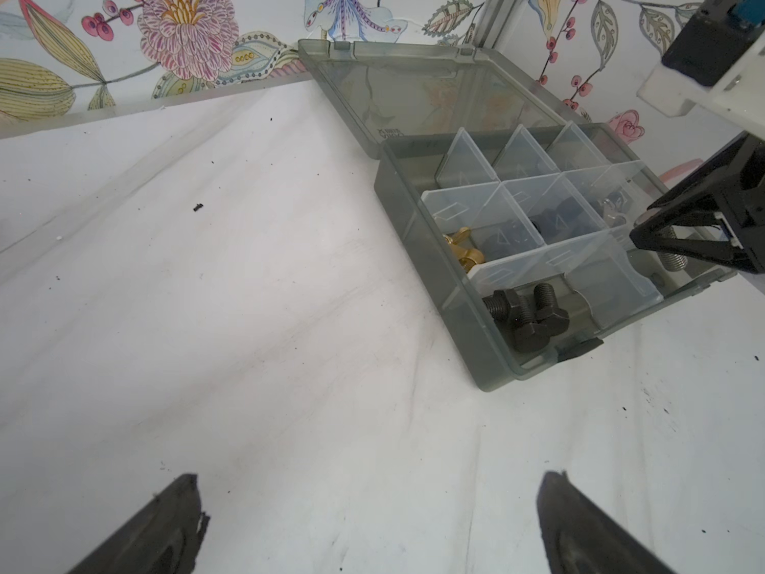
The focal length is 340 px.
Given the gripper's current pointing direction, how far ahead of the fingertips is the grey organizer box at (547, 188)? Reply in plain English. It's 24.8 centimetres.
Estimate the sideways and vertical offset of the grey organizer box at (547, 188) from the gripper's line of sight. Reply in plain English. 15.5 centimetres right and 3.2 centimetres up in the gripper's frame.
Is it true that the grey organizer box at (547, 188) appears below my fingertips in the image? No.
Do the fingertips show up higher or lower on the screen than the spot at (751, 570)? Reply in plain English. The fingertips are higher in the picture.
